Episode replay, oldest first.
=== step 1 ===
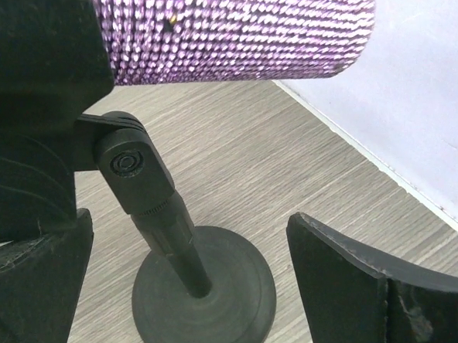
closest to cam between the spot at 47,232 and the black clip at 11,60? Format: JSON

{"answer": "black clip at 11,60"}

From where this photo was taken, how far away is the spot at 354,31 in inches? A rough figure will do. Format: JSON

{"answer_in": 4}

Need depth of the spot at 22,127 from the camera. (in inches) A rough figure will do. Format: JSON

{"answer_in": 3}

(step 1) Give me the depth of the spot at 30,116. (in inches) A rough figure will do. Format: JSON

{"answer_in": 3}

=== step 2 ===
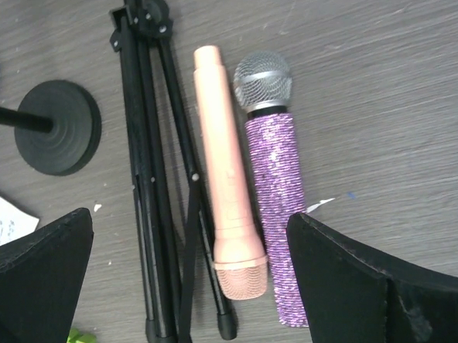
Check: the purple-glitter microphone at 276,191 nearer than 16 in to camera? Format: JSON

{"answer": true}

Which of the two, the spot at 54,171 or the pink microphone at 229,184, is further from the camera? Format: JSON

{"answer": "spot at 54,171"}

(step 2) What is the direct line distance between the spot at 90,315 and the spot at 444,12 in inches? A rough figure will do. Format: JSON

{"answer_in": 18}

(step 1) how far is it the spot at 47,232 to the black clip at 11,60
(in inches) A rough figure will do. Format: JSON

{"answer_in": 2}

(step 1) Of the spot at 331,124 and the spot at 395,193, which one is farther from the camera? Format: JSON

{"answer": "spot at 331,124"}

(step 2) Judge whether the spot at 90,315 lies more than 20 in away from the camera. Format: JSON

{"answer": false}

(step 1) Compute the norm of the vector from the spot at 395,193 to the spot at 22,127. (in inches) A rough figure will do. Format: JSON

{"answer_in": 11}

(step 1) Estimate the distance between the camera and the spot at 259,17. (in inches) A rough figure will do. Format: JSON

{"answer_in": 3}

